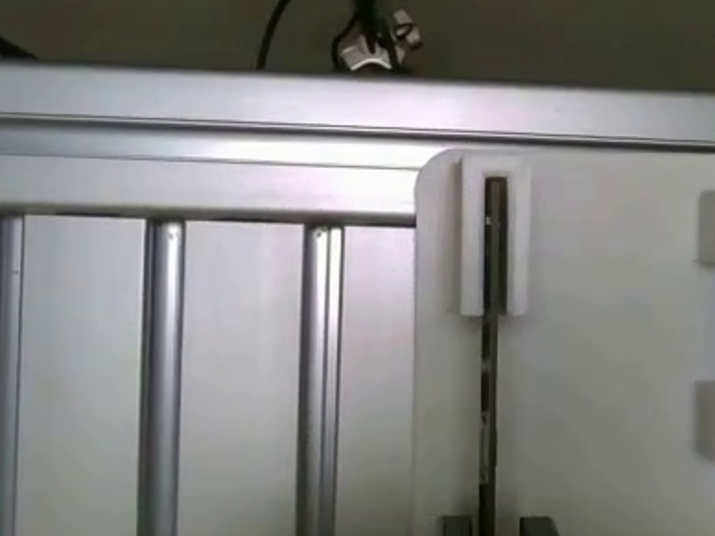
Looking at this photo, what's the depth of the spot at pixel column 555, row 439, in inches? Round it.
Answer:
Approx. 7 in
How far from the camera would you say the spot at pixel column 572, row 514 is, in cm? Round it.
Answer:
Approx. 17 cm
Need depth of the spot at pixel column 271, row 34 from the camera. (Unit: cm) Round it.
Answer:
Approx. 106 cm
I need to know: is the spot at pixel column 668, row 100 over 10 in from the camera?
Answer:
No
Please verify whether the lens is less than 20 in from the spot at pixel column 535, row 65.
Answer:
No
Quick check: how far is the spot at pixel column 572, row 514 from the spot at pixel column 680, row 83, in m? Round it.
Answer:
Approx. 1.01 m
